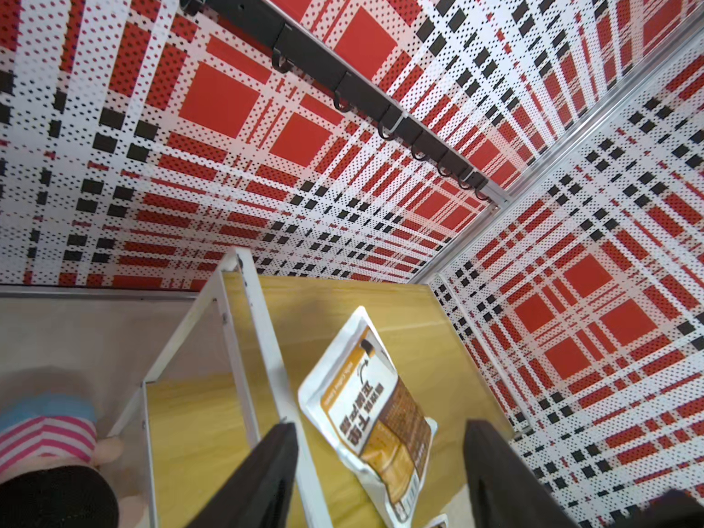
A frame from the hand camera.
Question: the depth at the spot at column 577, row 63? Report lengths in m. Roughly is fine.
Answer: Depth: 0.52 m.

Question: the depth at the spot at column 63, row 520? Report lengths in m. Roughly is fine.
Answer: Depth: 0.28 m.

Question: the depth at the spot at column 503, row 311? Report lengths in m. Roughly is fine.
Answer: Depth: 0.77 m.

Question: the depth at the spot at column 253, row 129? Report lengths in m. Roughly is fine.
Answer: Depth: 0.42 m.

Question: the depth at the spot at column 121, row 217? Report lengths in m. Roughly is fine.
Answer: Depth: 0.47 m.

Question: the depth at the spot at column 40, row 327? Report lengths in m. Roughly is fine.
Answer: Depth: 0.44 m.

